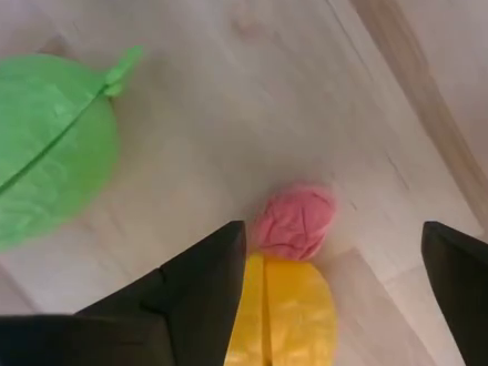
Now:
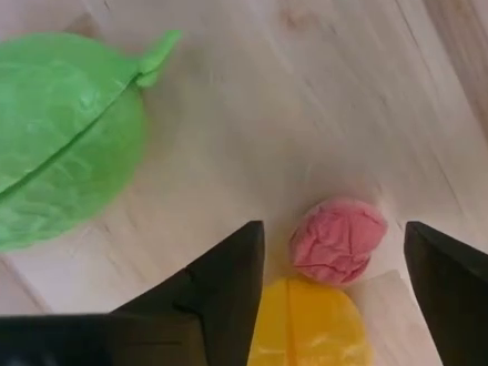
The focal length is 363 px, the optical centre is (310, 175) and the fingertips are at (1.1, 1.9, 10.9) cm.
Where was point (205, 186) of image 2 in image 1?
[176, 181]
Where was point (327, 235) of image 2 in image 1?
[283, 217]
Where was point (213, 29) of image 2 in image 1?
[172, 40]
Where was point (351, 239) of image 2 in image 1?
[305, 219]
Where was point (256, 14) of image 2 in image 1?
[208, 24]
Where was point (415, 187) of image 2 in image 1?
[364, 172]
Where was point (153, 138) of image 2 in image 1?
[125, 140]
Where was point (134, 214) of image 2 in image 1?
[113, 209]
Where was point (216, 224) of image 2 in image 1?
[189, 215]
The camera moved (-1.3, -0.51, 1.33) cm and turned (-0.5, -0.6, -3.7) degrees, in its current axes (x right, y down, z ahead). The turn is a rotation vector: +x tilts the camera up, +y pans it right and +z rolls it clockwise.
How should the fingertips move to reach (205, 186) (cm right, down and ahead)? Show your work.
Same point in image 1: (176, 181)
Lens distortion: small
Corrected for the turn = (176, 181) rotated by (0.5, 0.6, 3.7) degrees = (180, 169)
Parallax in x = 180 − 205 = -25 px
Pixels from centre = 180 − 310 = -130 px
Depth = (focal length × move right − pixels from centre × move ahead) ÷ parallax = (363 × (-1.3) − (-130) × 1.33) ÷ (-25) = (-471.9 − (-172.9)) ÷ (-25) = -299 ÷ (-25) = 12.0 cm
Right of the camera = (x − centre x) × depth ÷ focal length = (205 − 310) × 12.0 ÷ 363 = -3.5 cm
Down from the camera = (y − centre y) × depth ÷ focal length = (186 − 175) × 12.0 ÷ 363 = 0.4 cm
From the fingertips = (right, down, depth) − fingertips = (-3.5, 0.4, 12.0) − (1.1, 1.9, 10.9) = (-4.6, -1.5, 1.1) cm
Between the fingers? no
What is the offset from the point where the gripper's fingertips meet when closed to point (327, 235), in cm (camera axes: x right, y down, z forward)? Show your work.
Same point in image 1: (283, 217)
Lens distortion: small
Corrected for the turn = (283, 217) rotated by (0.5, 0.6, 3.7) degrees = (284, 212)
Parallax in x = 284 − 327 = -43 px
Pixels from centre = 284 − 310 = -26 px
Depth = (focal length × move right − pixels from centre × move ahead) ÷ parallax = (363 × (-1.3) − (-26) × 1.33) ÷ (-43) = (-471.9 − (-34.58)) ÷ (-43) = -437.32 ÷ (-43) = 10.2 cm
Right of the camera = (x − centre x) × depth ÷ focal length = (327 − 310) × 10.2 ÷ 363 = 0.5 cm
Down from the camera = (y − centre y) × depth ÷ focal length = (235 − 175) × 10.2 ÷ 363 = 1.7 cm
From the fingertips = (right, down, depth) − fingertips = (0.5, 1.7, 10.2) − (1.1, 1.9, 10.9) = (-0.6, -0.2, -0.7) cm
Between the fingers? yes
